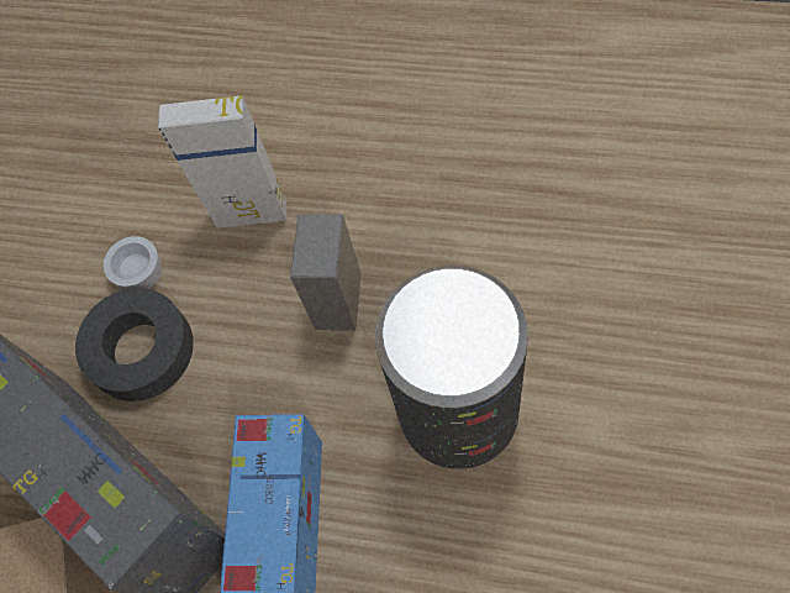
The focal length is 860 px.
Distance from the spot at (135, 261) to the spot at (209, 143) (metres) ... 0.114
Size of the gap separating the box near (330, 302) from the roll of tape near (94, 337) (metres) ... 0.073
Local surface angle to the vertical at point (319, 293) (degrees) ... 0
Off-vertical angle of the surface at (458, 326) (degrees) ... 90
